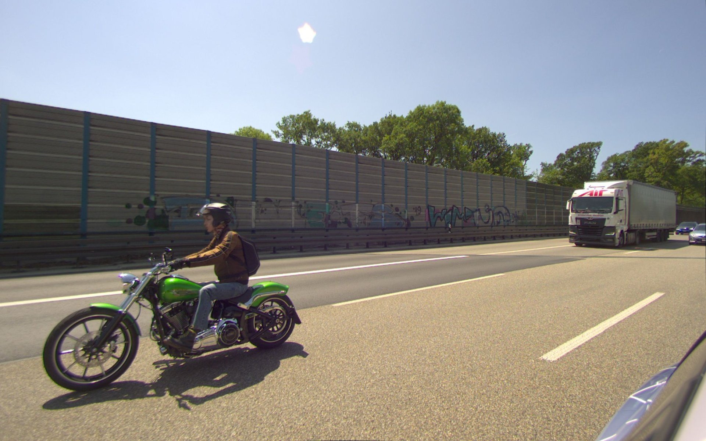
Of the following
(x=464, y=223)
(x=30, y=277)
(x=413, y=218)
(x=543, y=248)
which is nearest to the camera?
(x=30, y=277)

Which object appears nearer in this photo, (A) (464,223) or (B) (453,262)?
(B) (453,262)

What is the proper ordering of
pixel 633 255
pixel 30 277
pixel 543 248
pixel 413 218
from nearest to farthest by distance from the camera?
pixel 30 277 < pixel 633 255 < pixel 543 248 < pixel 413 218

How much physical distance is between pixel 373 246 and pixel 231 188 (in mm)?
8055

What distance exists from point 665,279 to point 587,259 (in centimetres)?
502

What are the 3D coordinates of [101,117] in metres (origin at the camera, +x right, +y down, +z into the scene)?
(-8.44, -3.25, 12.48)

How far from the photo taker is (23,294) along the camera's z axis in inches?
283

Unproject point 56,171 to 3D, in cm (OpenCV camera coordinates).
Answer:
(-935, -137, 1167)

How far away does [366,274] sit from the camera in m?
9.89

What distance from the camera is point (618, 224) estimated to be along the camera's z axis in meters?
20.9

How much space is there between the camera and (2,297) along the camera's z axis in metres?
7.01

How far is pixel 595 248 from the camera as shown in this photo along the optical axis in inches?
798

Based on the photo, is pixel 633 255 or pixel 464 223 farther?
pixel 464 223

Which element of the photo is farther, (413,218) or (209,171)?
(413,218)

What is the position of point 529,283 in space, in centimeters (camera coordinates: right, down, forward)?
(425, 152, 855)

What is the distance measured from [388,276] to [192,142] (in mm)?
9718

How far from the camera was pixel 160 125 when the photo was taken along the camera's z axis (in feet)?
45.0

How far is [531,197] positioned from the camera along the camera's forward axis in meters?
32.9

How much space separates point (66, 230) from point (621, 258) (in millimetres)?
20329

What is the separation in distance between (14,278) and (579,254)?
67.1 feet

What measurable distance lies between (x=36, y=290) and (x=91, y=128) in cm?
666

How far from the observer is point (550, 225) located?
35.2 metres

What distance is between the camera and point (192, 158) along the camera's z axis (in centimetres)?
1438
